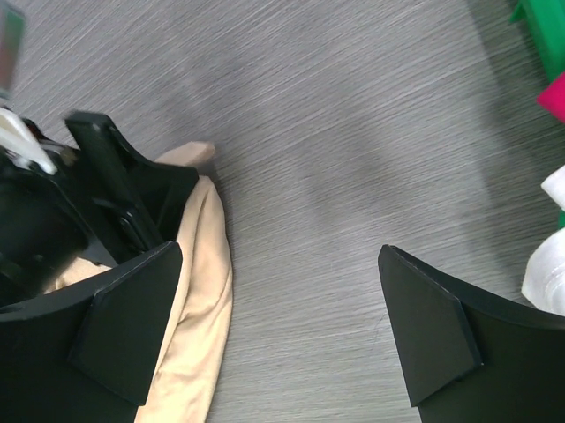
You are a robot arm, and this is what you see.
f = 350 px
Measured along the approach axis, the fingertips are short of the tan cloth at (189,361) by 2.7 centimetres.
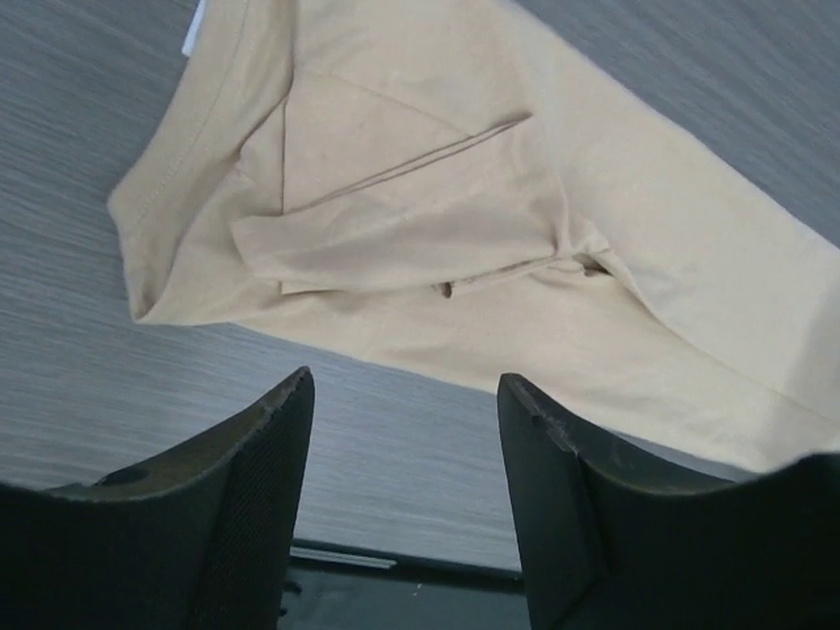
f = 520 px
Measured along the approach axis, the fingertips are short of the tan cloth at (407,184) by 16.0 centimetres.
